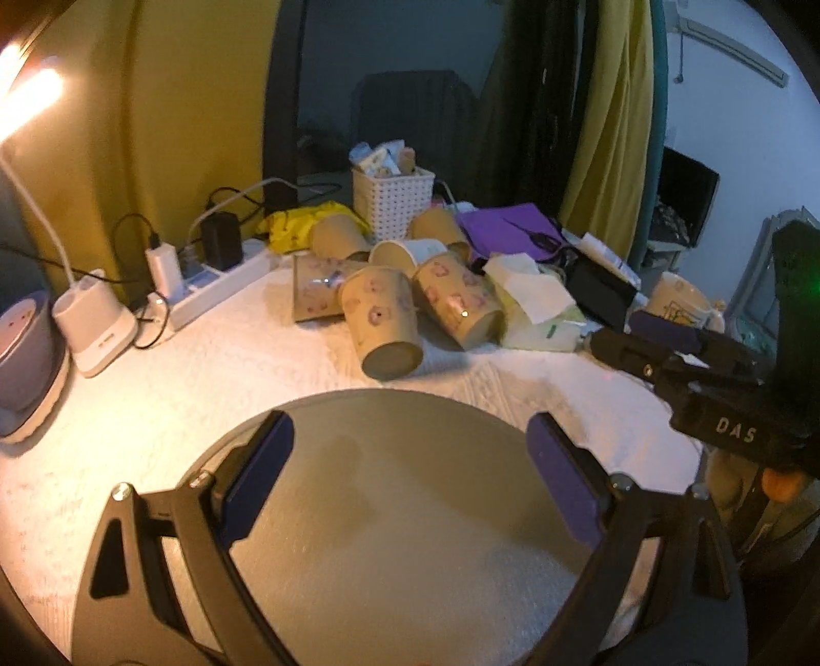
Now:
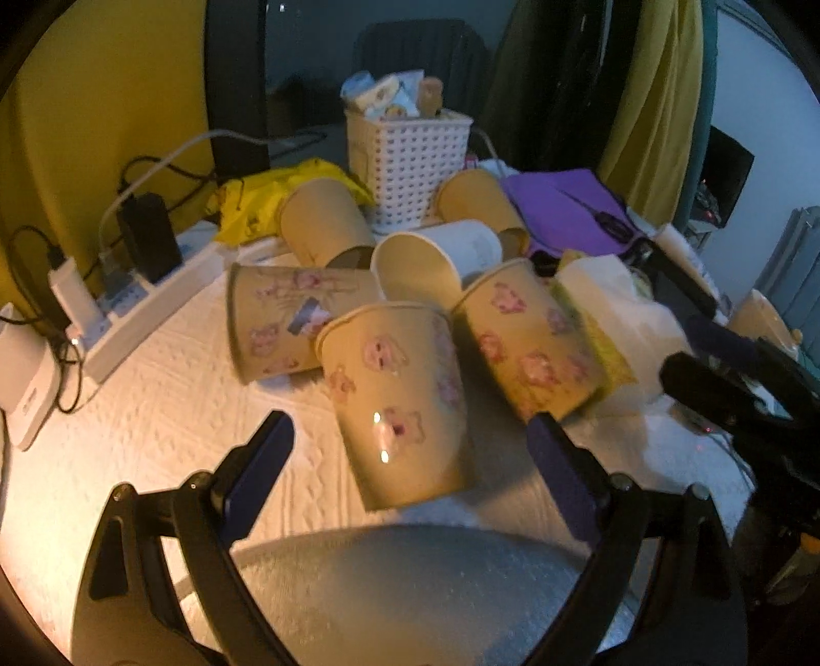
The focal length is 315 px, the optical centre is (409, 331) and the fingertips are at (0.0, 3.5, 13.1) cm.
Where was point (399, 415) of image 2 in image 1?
[379, 308]
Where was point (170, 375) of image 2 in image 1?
[235, 323]
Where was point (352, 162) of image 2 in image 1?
[356, 203]
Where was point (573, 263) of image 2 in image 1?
[493, 258]
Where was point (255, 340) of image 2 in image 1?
[307, 287]
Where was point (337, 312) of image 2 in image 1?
[351, 274]
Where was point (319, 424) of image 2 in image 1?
[335, 343]
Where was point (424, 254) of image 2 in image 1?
[398, 253]
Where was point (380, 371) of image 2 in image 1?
[372, 293]
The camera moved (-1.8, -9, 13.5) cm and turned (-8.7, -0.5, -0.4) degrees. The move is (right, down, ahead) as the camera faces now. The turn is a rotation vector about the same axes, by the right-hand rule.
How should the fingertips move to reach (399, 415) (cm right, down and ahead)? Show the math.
Match in image 1: (379, 308)
Lens distortion: small
Corrected for the turn = (379, 308) rotated by (8.7, 0.5, 0.4) degrees = (381, 259)
Parallax in y = 259 - 415 = -156 px
Pixels from centre = 259 - 331 = -72 px
Depth = (focal length * move down - pixels from centre * move ahead) / parallax = (315 * (-9) - (-72) * 13.5) / (-156) = (-2835 - (-972)) / (-156) = -1863 / (-156) = 11.9 cm
Right of the camera = (x - centre x) * depth / focal length = (399 - 409) * 11.9 / 315 = -0.4 cm
Down from the camera = (y - centre y) * depth / focal length = (415 - 331) * 11.9 / 315 = 3.2 cm
From the fingertips = (right, down, depth) - fingertips = (-0.4, 3.2, 11.9) - (0.0, 3.5, 13.1) = (-0.4, -0.3, -1.2) cm
Is that point where the fingertips would close? yes
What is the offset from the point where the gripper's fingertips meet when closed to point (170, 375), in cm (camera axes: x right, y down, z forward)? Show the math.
Match in image 1: (235, 323)
Lens distortion: too large to triangulate
Depth ≈ 17.7 cm
Right of the camera ≈ -17.2 cm
Down from the camera ≈ 3.2 cm
From the fingertips = (right, down, depth) - fingertips = (-17.2, 3.2, 17.7) - (0.0, 3.5, 13.1) = (-17.2, -0.3, 4.6) cm
Is that point where the fingertips would close? no
